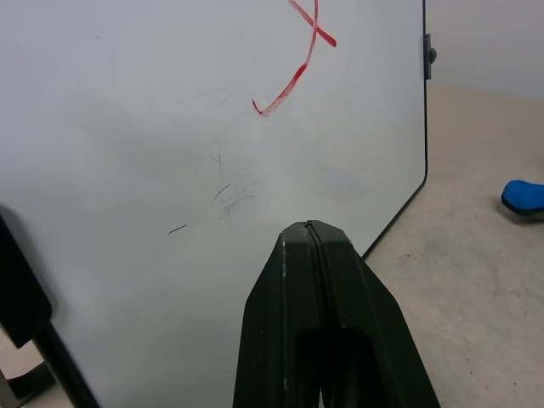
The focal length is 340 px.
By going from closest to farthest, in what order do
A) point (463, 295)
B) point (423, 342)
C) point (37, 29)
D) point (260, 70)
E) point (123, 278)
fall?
1. point (37, 29)
2. point (123, 278)
3. point (260, 70)
4. point (423, 342)
5. point (463, 295)

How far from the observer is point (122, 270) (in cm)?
9.6

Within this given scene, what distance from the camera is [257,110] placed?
12.8cm

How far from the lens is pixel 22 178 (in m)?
0.076

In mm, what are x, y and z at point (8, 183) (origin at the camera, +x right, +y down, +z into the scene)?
(-59, -5, 74)

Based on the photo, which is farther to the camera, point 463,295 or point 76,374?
point 463,295

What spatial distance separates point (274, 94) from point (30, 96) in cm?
8.3

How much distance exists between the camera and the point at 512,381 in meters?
0.151

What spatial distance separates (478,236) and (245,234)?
192 mm

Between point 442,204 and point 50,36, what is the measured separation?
27.8cm

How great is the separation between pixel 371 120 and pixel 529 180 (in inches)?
7.95

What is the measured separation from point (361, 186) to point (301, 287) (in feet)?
0.480

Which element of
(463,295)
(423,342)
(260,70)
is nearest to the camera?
(260,70)

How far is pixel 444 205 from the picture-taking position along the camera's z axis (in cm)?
27.4

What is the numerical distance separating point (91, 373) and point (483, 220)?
26.9 cm

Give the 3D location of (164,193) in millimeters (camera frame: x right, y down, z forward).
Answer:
(-33, -4, 102)

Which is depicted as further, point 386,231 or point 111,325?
point 386,231

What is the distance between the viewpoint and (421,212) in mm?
266

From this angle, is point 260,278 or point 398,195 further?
point 398,195

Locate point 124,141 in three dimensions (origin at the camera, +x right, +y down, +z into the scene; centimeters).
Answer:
(-4.1, -1.8, 9.2)

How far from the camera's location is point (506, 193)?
25.1 centimetres

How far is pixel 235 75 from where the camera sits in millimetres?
118

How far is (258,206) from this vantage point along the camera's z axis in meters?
0.134
